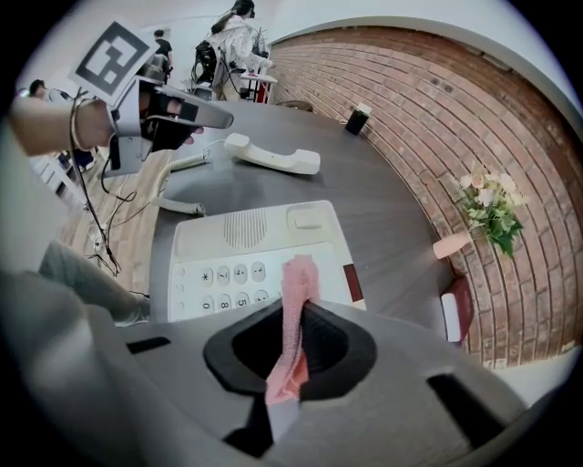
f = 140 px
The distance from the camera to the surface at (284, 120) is 44.5 cm.
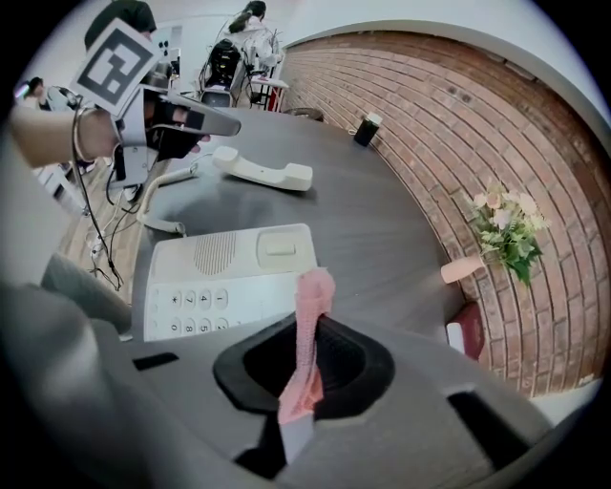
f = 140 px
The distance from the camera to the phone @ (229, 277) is 13.4 cm.
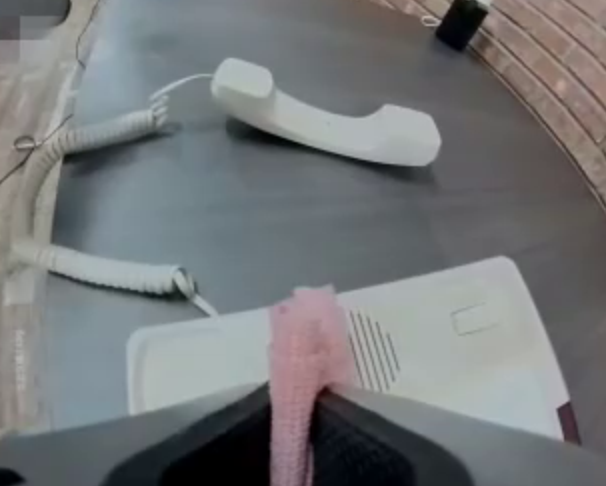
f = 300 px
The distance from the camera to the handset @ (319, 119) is 25.2 cm.
